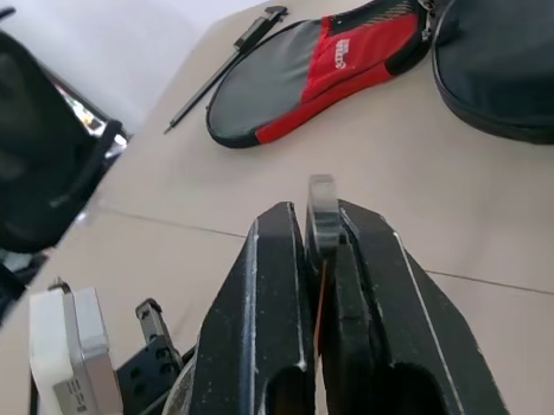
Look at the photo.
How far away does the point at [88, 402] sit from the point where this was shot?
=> ~172 mm
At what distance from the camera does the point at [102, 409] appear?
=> ~177 mm
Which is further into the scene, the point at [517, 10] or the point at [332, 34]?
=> The point at [332, 34]
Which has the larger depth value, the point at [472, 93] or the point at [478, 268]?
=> The point at [472, 93]
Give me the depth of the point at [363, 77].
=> ~406 mm
